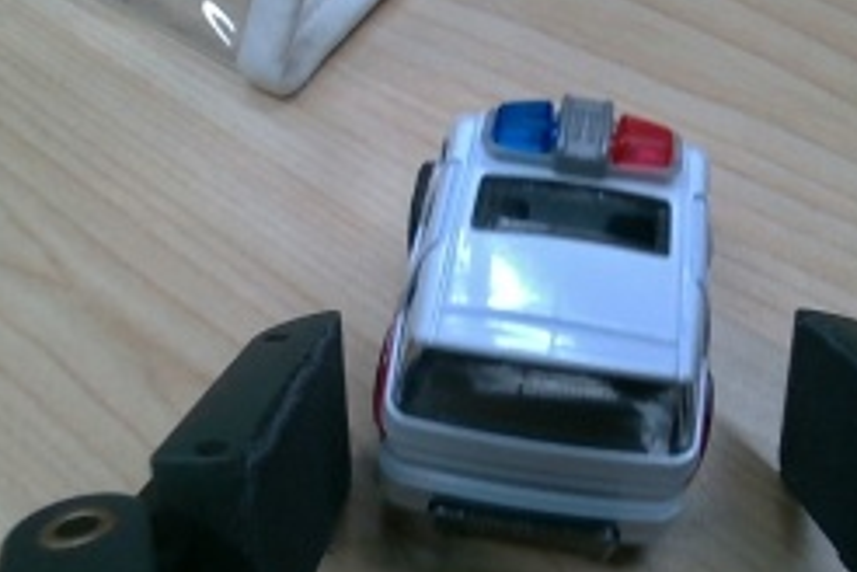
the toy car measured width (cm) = 3.2
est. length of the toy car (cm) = 5.1
